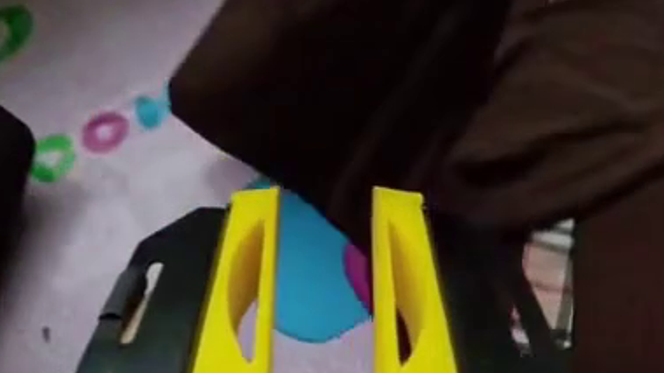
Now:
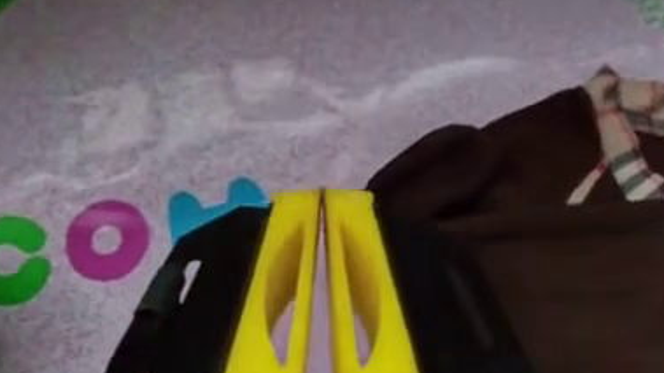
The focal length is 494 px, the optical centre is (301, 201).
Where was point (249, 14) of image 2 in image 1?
[162, 5]
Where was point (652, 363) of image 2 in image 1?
[485, 122]
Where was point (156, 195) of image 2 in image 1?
[129, 103]
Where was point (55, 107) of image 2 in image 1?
[64, 81]
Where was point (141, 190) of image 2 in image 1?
[119, 104]
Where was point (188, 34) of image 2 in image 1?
[130, 25]
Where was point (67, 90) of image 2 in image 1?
[69, 71]
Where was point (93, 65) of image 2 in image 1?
[81, 55]
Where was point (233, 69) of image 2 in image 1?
[158, 34]
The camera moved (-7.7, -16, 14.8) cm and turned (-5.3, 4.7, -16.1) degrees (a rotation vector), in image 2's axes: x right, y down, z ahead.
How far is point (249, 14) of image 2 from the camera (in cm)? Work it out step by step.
In image 1: (162, 5)
Lens distortion: too large to triangulate
Estimated depth ≈ 27.3 cm
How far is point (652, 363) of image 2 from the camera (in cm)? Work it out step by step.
In image 1: (485, 122)
Lens distortion: too large to triangulate
Estimated depth ≈ 24.6 cm
